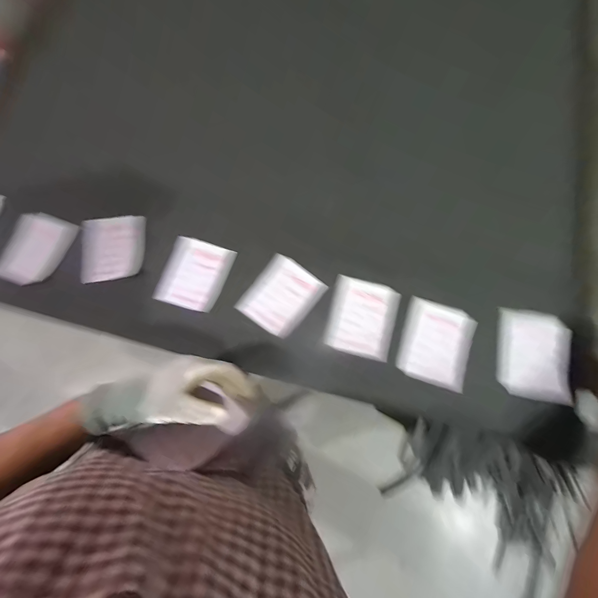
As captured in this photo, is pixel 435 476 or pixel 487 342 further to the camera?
pixel 435 476

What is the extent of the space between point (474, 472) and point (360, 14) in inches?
64.55

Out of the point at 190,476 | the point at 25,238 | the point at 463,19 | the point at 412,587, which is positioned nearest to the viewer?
the point at 190,476

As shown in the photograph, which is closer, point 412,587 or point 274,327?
point 274,327

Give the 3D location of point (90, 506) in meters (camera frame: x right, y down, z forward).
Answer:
(-0.144, 0.143, 0.201)

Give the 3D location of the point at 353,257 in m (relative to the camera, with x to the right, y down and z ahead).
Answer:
(0.105, -0.079, 0.556)

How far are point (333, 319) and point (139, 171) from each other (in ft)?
1.759

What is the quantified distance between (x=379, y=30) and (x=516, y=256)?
0.750m

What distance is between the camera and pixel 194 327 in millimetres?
476

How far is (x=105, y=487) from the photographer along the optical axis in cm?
21.8

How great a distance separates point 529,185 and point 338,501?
0.945 metres

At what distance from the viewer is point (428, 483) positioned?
4.043 ft

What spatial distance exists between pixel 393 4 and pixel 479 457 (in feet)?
5.152

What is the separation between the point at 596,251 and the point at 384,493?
3.892 ft

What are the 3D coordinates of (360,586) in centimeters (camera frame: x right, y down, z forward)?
(23.2, 107.9, 109.5)

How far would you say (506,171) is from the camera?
443 mm

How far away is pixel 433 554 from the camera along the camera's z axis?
1.193 m

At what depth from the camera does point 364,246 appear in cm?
54.9

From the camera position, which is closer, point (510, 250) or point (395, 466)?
point (510, 250)

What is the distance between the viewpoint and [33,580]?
0.158 meters

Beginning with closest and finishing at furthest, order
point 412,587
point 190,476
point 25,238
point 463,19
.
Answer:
point 190,476
point 463,19
point 25,238
point 412,587

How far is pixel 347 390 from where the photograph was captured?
54.0cm

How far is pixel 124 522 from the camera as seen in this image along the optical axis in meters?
0.197
